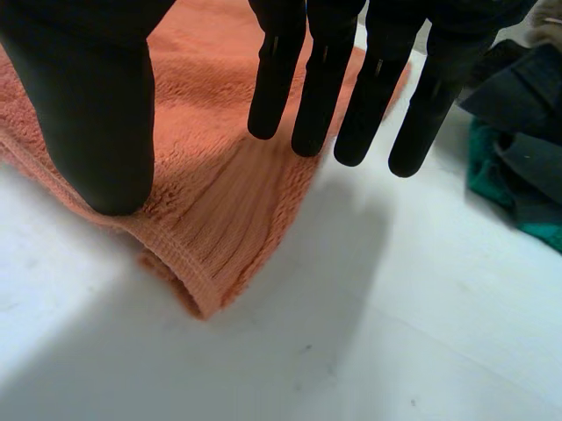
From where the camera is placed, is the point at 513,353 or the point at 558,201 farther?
the point at 558,201

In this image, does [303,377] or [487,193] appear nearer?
[303,377]

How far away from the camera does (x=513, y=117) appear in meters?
0.20

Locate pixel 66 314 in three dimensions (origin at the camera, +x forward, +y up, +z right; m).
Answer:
(0.103, -0.032, -0.064)

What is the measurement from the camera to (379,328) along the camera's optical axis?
5.33 inches

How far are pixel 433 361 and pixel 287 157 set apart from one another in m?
0.11

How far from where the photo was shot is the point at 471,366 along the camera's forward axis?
13.6cm

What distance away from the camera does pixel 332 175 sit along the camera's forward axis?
0.20m

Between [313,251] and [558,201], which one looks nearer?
[313,251]

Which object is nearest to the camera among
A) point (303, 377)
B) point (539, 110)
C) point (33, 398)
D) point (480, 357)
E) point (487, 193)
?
point (33, 398)

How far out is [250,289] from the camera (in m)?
0.13

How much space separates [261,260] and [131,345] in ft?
0.17

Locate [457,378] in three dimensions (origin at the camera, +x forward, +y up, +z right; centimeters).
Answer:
(13.0, -6.5, 6.8)

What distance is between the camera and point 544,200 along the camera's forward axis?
7.84 inches

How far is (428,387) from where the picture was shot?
4.87 inches

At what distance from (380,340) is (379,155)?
138 mm

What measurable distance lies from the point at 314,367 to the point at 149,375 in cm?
5.2

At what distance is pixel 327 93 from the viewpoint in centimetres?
13.2

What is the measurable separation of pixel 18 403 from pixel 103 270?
0.04 m

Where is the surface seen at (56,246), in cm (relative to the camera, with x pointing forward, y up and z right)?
(11.7, -1.3, -7.6)

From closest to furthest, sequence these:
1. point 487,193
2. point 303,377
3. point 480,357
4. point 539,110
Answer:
point 303,377
point 480,357
point 539,110
point 487,193

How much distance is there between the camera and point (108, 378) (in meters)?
0.10

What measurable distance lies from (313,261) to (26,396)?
103 mm
